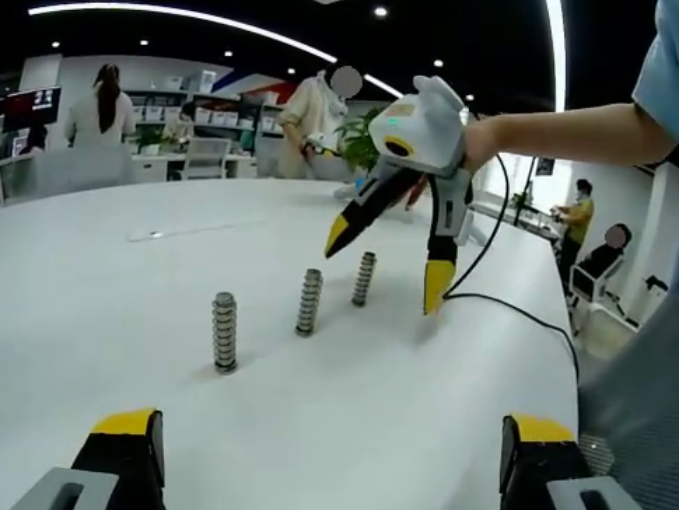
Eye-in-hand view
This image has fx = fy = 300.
Operator: Tell which is farther away: the point at (473, 230) or the point at (521, 320).
Robot: the point at (473, 230)
Operator: Let me know the depth of the point at (174, 492). (Unit: cm)
Robot: about 9 centimeters
Operator: how far away is the point at (536, 394) from the camera in this shot
(Unit: cm)
Robot: about 21 centimeters
Operator: What's the distance from my viewpoint to the point at (230, 70) in cm?
Robot: about 487 centimeters
Operator: Camera distance of the point at (486, 132) in cm?
Robot: about 27 centimeters
Operator: What's the camera depth reading for the point at (286, 182) in cm?
Robot: about 123 centimeters
Operator: Give me the direct distance from the point at (286, 182) to the point at (521, 320). (Unit: cm)
Robot: about 108 centimeters
